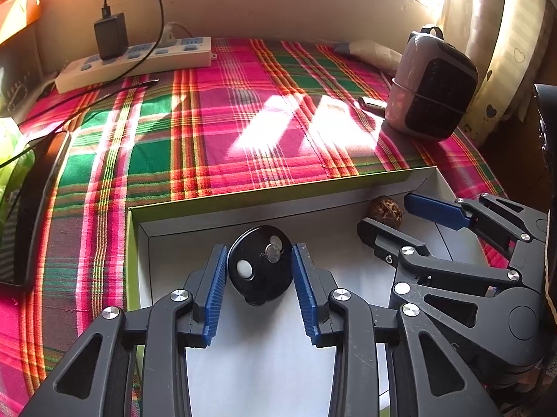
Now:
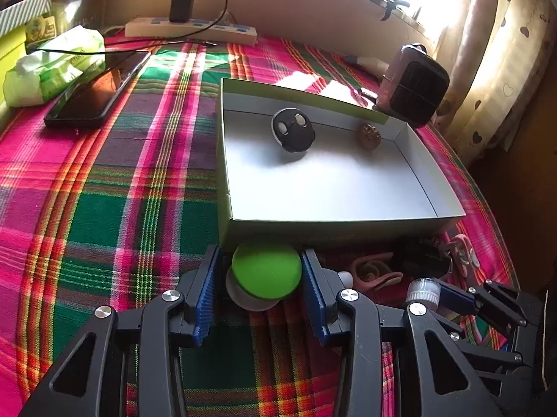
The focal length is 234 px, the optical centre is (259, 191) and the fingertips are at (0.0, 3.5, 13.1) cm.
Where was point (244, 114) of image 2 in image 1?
[183, 237]
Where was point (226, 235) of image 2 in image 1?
out of view
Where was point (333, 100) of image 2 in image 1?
[324, 179]
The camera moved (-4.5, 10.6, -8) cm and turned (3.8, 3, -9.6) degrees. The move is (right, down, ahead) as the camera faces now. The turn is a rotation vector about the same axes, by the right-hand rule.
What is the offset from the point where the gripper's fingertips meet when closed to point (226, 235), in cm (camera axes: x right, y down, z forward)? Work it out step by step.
Same point in image 1: out of view, so can't triangulate
Depth by eye ≈ 11.2 cm
Right of the camera = (x − centre x) × depth ÷ focal length = (226 − 259) × 11.2 ÷ 234 = -1.6 cm
Down from the camera = (y − centre y) × depth ÷ focal length = (235 − 191) × 11.2 ÷ 234 = 2.1 cm
From the fingertips = (right, down, depth) − fingertips = (-1.6, 2.1, 11.2) − (0.0, 3.5, 13.1) = (-1.6, -1.4, -1.9) cm
Between the fingers? maybe
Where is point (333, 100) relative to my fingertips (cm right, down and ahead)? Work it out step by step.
Same point in image 1: (324, 179)
Lens distortion: too large to triangulate
Depth by eye ≈ 22.4 cm
Right of the camera ≈ 7.7 cm
Down from the camera ≈ -9.5 cm
From the fingertips = (right, down, depth) − fingertips = (7.7, -9.5, 22.4) − (0.0, 3.5, 13.1) = (7.7, -13.0, 9.3) cm
Between the fingers? no
